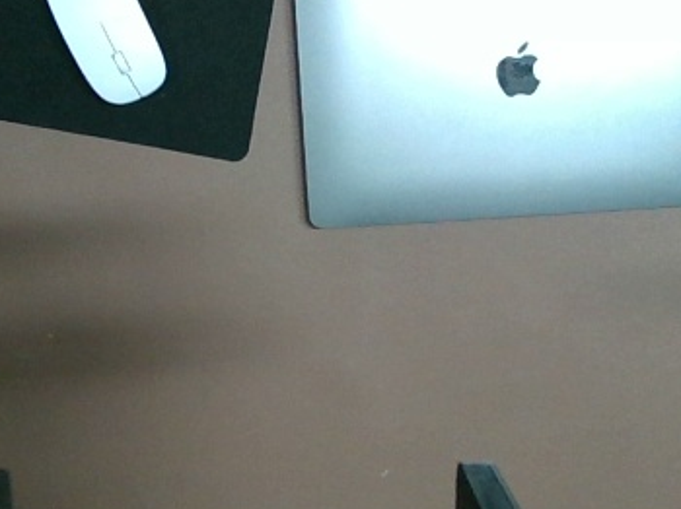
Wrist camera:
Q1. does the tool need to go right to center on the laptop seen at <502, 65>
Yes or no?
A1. Yes.

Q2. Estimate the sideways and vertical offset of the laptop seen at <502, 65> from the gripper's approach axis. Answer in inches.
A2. 6.4 inches to the right and 4.9 inches up.

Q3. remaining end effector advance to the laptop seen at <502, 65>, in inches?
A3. 14.9 inches.

